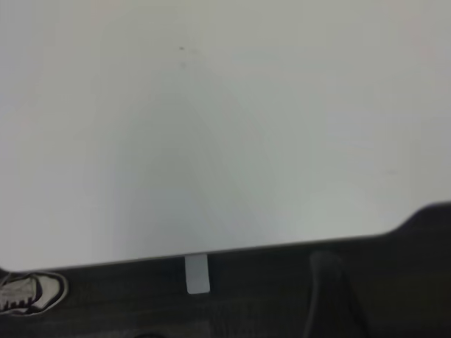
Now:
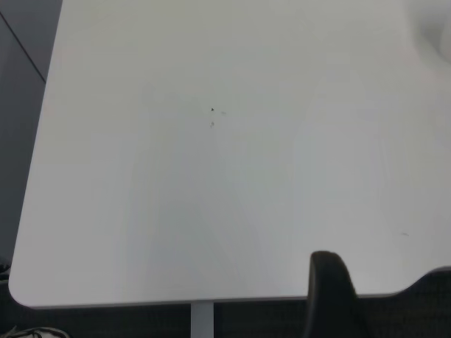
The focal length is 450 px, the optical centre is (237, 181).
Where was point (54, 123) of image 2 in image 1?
[7, 77]
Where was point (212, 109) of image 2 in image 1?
[182, 47]
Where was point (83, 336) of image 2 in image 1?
[77, 279]
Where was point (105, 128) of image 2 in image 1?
[64, 79]
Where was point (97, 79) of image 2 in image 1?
[48, 23]
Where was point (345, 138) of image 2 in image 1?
[324, 72]
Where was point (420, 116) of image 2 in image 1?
[403, 42]
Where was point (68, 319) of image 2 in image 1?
hidden
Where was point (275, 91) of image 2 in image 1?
[246, 24]
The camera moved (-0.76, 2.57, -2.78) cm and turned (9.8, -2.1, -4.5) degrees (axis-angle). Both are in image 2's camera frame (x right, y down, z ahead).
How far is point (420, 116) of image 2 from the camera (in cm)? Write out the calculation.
In image 1: (403, 42)
Lens distortion: small
Without the rotation = (403, 42) rotated by (-9.8, 2.1, 4.5) degrees = (423, 135)
Shift in y = 135 - 116 = 19 px
Pixels from centre = 135 - 181 = -46 px
Depth = (focal length * move down - pixels from centre * move ahead) / shift = (450 * 2.57 - (-46) * (-2.78)) / 19 = (1156.5 - 127.88) / 19 = 1028.62 / 19 = 54.1 cm
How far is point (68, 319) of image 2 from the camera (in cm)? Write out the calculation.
In image 1: hidden, so can't triangulate
Estimated depth: about 132.1 cm
